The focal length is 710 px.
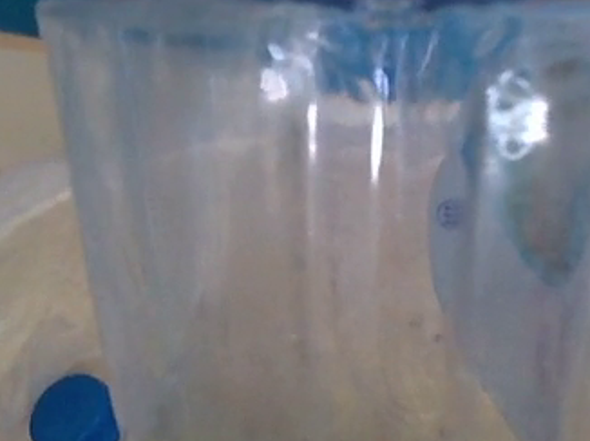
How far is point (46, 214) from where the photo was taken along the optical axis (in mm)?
194

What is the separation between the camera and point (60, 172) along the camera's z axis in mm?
197

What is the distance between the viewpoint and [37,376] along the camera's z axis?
0.258 meters

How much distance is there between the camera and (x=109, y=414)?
0.928 feet

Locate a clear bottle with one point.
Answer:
[373, 320]
